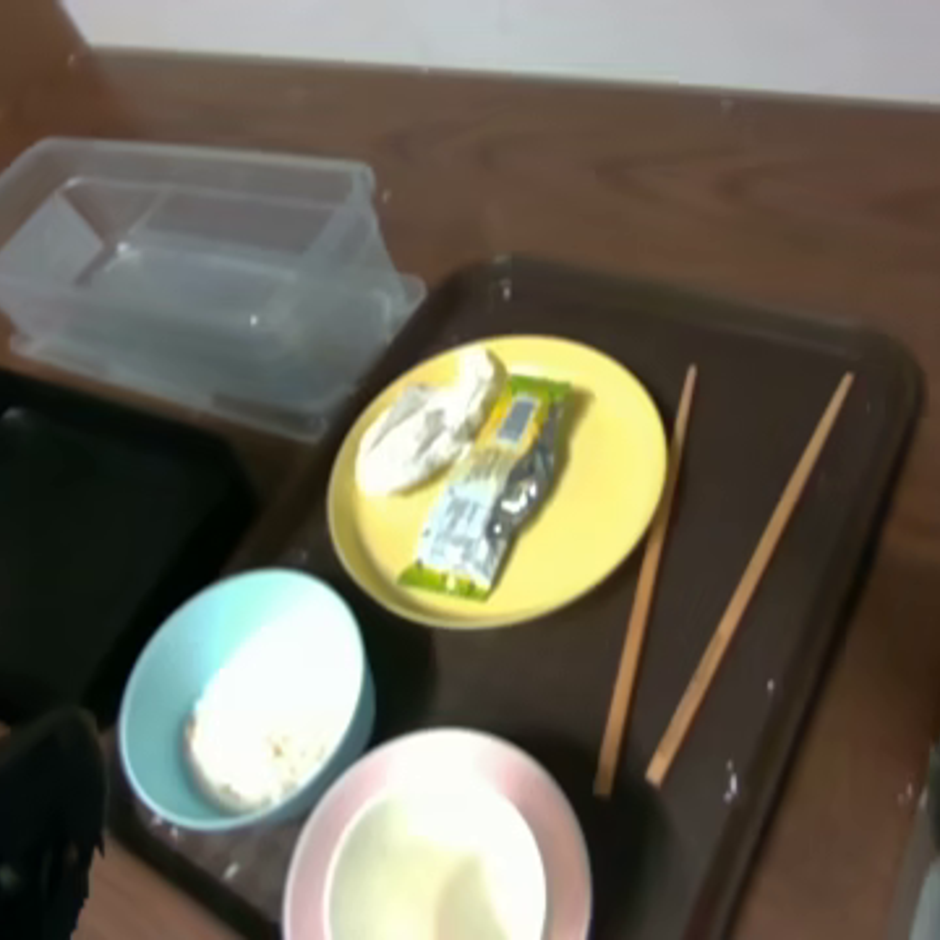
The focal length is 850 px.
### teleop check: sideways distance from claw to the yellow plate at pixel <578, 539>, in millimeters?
The sideways correction needed to align the end effector with the yellow plate at pixel <578, 539> is 35 mm to the right.

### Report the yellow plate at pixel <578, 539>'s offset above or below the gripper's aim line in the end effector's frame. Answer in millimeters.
The up/down move of the end effector in its own frame that lines it up with the yellow plate at pixel <578, 539> is 141 mm down.

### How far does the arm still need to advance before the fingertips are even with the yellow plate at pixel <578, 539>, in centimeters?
The along-axis distance from the fingertips to the yellow plate at pixel <578, 539> works out to 30.5 cm.

